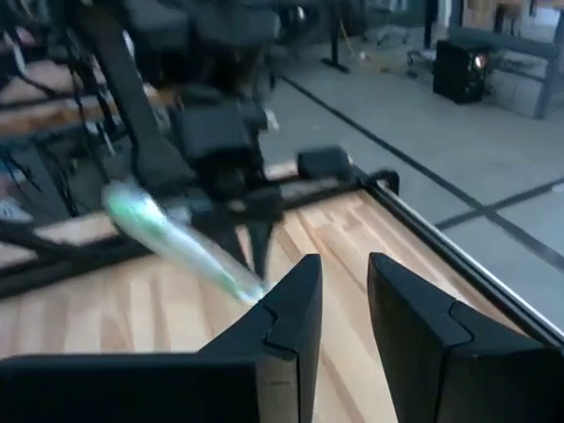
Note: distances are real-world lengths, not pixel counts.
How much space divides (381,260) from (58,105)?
65.66 inches

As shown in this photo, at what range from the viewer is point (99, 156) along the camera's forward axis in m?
2.728

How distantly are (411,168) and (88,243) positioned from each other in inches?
85.65

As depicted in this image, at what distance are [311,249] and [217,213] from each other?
0.359 metres

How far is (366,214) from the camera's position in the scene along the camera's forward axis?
688 mm

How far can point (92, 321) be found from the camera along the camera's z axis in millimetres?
560

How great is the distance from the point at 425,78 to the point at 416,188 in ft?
7.393

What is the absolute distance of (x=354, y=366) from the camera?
1.458 feet

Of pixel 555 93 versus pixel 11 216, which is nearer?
pixel 11 216

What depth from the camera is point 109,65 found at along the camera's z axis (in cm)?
53.9

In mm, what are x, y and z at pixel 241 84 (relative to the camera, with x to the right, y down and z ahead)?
(-31, -100, 301)

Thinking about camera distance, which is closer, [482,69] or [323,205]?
[323,205]

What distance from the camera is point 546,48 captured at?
2.689 metres

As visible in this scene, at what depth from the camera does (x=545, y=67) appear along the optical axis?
2.780 meters

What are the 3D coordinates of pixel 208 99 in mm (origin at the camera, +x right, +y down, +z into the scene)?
(-54, -84, 289)

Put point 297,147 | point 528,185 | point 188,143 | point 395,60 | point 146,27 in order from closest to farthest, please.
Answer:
1. point 188,143
2. point 146,27
3. point 528,185
4. point 297,147
5. point 395,60

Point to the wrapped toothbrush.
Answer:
(176, 241)

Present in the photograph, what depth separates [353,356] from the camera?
455mm
